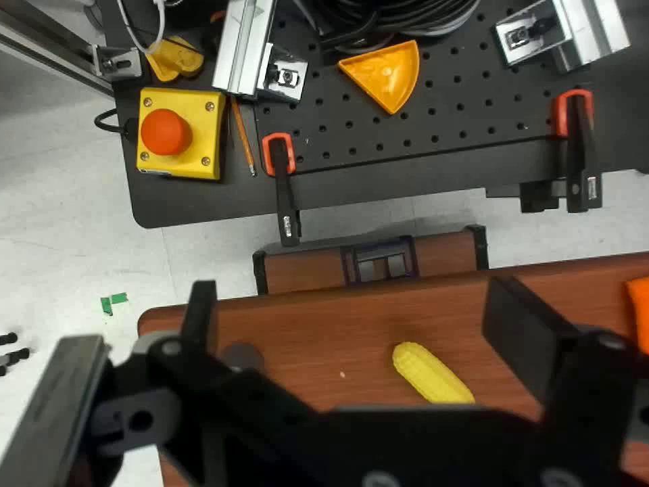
<question>Would the black pegboard at (x=439, y=135) be cut away before the middle if you cropped the photo bit by bit from its right side? Format: JSON</question>
<answer>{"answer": "yes"}</answer>
<question>For someone facing the lens head-on, which arm, right or left, would have to reach across their body to touch the red button at (x=165, y=132)? Format: JSON</question>
<answer>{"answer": "left"}</answer>
